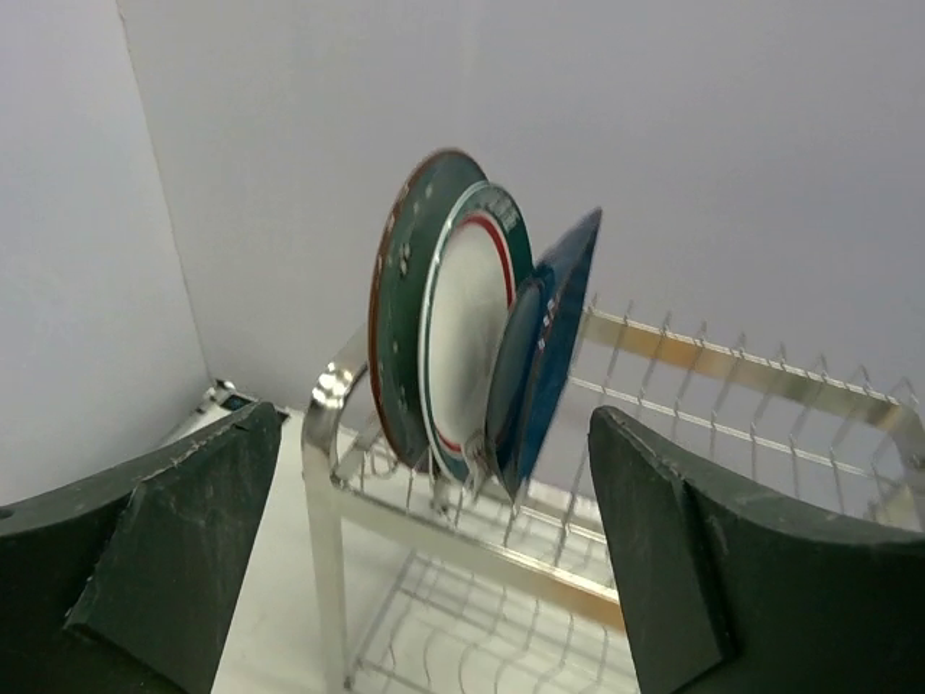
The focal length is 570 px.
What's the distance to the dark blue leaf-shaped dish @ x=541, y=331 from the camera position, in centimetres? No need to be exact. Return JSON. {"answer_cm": 33}
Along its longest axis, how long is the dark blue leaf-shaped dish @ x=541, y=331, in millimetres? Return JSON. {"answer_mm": 173}
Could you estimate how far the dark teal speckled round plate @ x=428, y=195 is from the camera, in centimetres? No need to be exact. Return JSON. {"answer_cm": 31}
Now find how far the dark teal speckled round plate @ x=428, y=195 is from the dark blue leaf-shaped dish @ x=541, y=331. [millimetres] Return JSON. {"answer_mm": 100}
